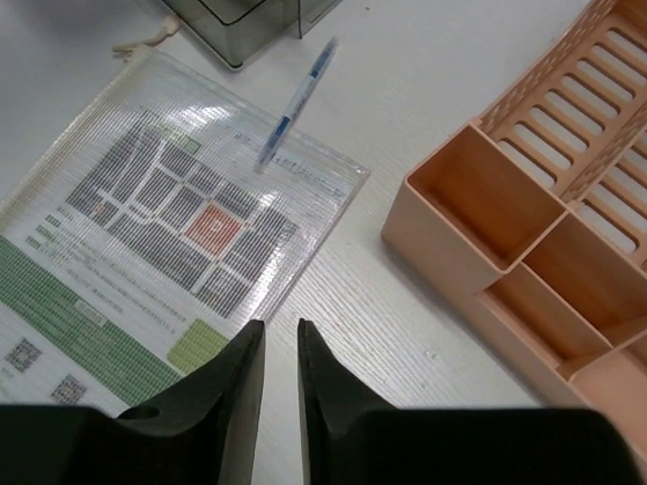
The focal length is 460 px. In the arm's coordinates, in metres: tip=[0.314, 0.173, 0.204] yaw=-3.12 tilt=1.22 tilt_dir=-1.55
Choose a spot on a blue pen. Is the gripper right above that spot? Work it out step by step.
Blue pen: at (308, 83)
Going straight down, the gripper lands at: (289, 388)
Gap right in the image ≈ 0.014 m
Gap up in the image ≈ 0.258 m
Image right, in the arm's axes = (cos(yaw), sin(yaw)) = (cos(-3.12), sin(-3.12)) = (-1.000, -0.022)
Image up, in the arm's axes = (-sin(yaw), cos(yaw)) = (0.022, -1.000)
Move = gap right * image right + gap up * image up = 0.014 * (-1.000, -0.022) + 0.258 * (0.022, -1.000) = (-0.008, -0.258) m
Goal = tip + move = (0.314, 0.173) + (-0.008, -0.258) = (0.306, -0.085) m
Length of the move = sqrt((-0.008)^2 + (-0.258)^2) = 0.258 m
Lined up (within 0.02 m)? 0.258 >= 0.02, so no
